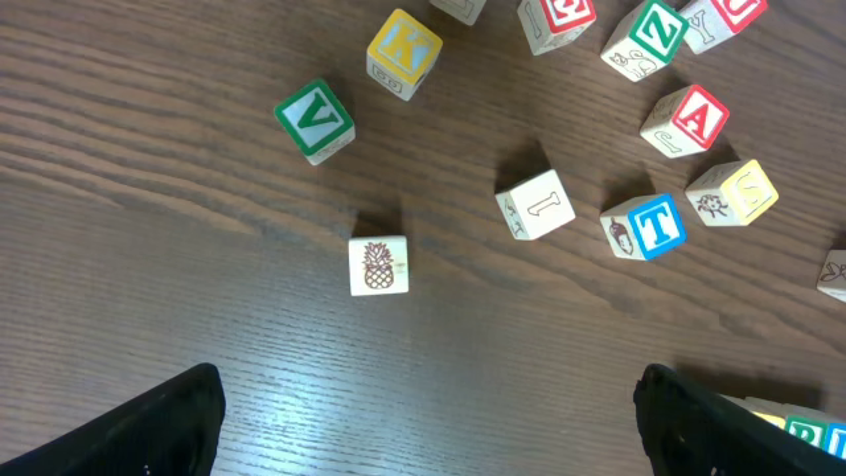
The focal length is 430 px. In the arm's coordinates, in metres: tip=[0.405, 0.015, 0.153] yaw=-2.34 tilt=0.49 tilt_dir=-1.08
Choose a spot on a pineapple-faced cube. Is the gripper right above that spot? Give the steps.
Pineapple-faced cube: at (380, 265)
Spot straight below the gripper: (379, 298)
Error right in the picture ≈ -0.002 m
Error up in the picture ≈ 0.021 m
Picture right, in the arm's axes = (cos(yaw), sin(yaw)) = (cos(-2.34), sin(-2.34)) = (-0.696, -0.718)
Picture up, in the arm's axes = (-sin(yaw), cos(yaw)) = (0.718, -0.696)
Move = error right × picture right + error up × picture up = -0.002 × (-0.696, -0.718) + 0.021 × (0.718, -0.696) = (0.016, -0.013) m
Target = tip + move = (0.405, 0.015) + (0.016, -0.013) = (0.421, 0.002) m
Length of the move = √(0.016² + (-0.013)²) = 0.021 m
Lined up (within 0.02 m)? 0.021 ≥ 0.02, so no
